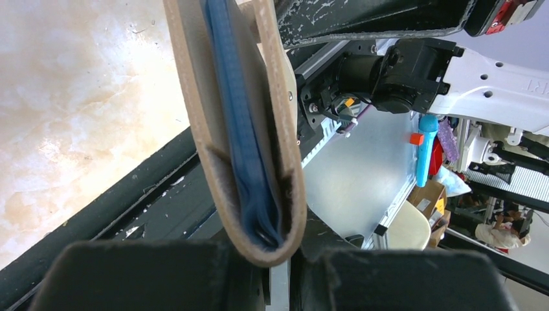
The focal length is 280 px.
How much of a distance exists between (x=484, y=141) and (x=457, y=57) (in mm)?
1110

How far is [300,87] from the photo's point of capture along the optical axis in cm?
37.1

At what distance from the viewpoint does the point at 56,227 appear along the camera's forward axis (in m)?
0.219

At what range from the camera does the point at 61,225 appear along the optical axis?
22.3 centimetres

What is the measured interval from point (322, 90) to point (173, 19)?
0.349 m

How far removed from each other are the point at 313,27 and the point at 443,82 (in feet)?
0.858

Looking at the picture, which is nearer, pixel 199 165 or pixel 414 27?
pixel 414 27

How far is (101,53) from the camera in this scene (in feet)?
0.687

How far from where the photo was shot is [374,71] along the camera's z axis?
0.373 metres

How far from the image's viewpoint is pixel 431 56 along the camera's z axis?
32.1 centimetres

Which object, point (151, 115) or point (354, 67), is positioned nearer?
point (151, 115)

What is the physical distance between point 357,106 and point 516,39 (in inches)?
12.75

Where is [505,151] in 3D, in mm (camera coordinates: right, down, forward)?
(969, -18, 1181)

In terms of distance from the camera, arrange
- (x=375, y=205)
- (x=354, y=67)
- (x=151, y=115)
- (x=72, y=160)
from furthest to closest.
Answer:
(x=375, y=205)
(x=354, y=67)
(x=151, y=115)
(x=72, y=160)

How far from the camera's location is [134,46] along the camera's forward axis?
0.223m

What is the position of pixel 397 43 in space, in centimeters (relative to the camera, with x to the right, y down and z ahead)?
(14.6, -13.8, 34.3)

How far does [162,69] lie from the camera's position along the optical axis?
0.244m

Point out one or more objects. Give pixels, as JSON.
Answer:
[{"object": "card holder", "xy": [202, 98]}]
